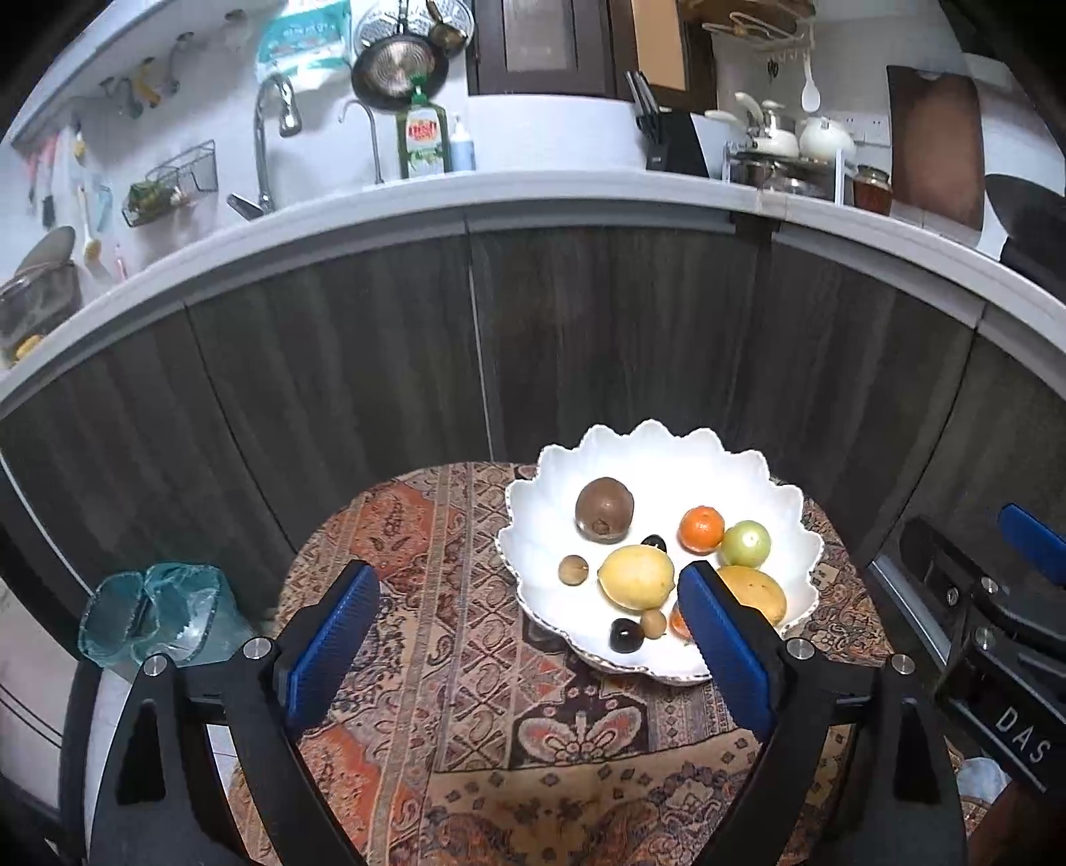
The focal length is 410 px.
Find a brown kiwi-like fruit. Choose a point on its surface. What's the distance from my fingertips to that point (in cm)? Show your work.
Where the fingertips would meet: at (527, 558), depth ≈ 13.1 cm
Brown kiwi-like fruit: at (603, 507), depth ≈ 36.3 cm
Forward = object depth - fingertip depth = 36.3 - 13.1 = 23.2 cm
Right of the fingertips ≈ 6.8 cm
Down from the fingertips ≈ 1.5 cm
Total distance = √(forward² + right² + down²) = √(23.2² + 6.8² + 1.5²) = 24.2 cm
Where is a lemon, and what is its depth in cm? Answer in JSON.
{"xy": [635, 576], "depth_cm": 29.7}
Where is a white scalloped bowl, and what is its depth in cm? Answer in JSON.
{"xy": [666, 446], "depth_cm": 42.7}
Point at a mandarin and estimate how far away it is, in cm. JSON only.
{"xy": [700, 529], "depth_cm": 34.9}
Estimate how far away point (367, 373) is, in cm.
51.3
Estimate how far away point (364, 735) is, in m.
0.236
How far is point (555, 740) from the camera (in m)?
0.241
